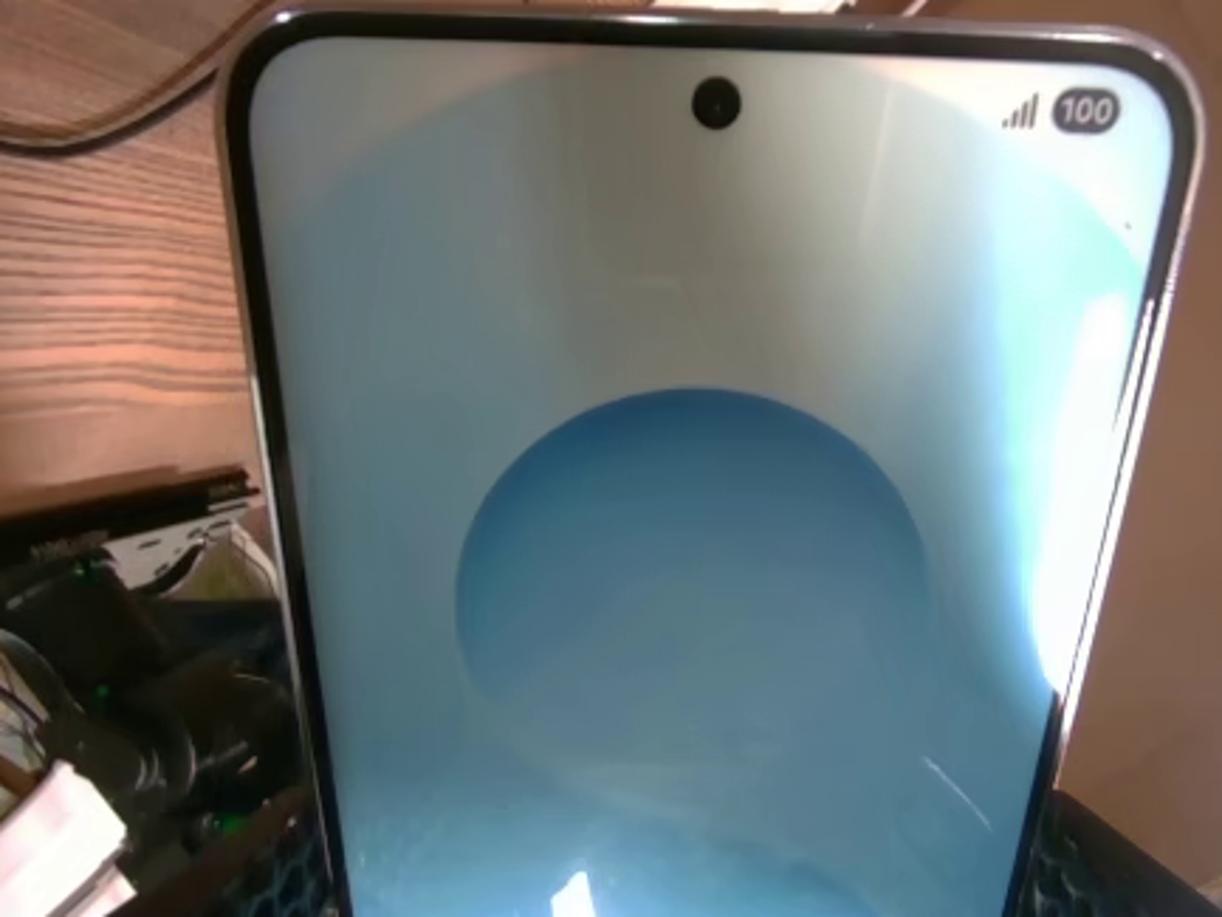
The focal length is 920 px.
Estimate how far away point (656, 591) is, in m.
0.077
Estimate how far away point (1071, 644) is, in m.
0.079
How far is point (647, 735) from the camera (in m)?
0.081
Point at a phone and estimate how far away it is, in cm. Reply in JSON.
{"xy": [706, 280], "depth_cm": 6.9}
